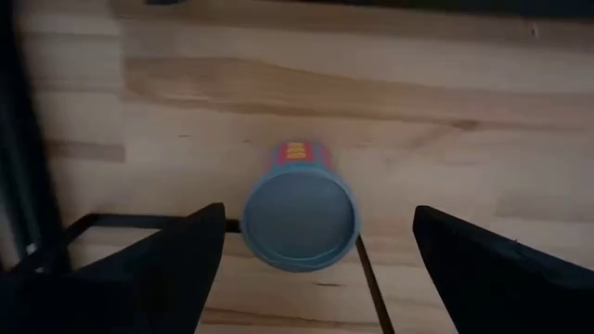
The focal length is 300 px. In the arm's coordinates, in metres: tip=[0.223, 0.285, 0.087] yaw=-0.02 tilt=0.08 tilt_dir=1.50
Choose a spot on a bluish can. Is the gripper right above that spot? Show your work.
Bluish can: pixel (300, 219)
Where the gripper would land: (319, 186)
Gap right in the picture ≈ -0.010 m
Gap up in the picture ≈ -0.018 m
Picture right, in the arm's axes = (cos(yaw), sin(yaw)) = (cos(-0.02), sin(-0.02)) = (1.000, -0.020)
Picture up, in the arm's axes = (-sin(yaw), cos(yaw)) = (0.020, 1.000)
Move = gap right × picture right + gap up × picture up = -0.010 × (1.000, -0.020) + (-0.018) × (0.020, 1.000) = (-0.010, -0.018) m
New position = tip + move = (0.223, 0.285) + (-0.010, -0.018) = (0.213, 0.267) m
Distance to move = √((-0.010)² + (-0.018)²) = 0.021 m
Lined up (within 0.02 m)? 0.021 ≥ 0.02, so no
